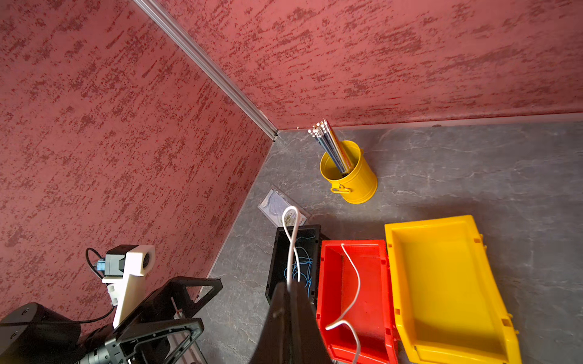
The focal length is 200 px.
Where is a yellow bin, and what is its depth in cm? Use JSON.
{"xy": [357, 186], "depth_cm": 43.7}
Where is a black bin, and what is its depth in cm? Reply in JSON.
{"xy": [310, 231], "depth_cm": 45.8}
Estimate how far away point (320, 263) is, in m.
0.396
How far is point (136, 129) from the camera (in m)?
0.573
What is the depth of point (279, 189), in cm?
68.2
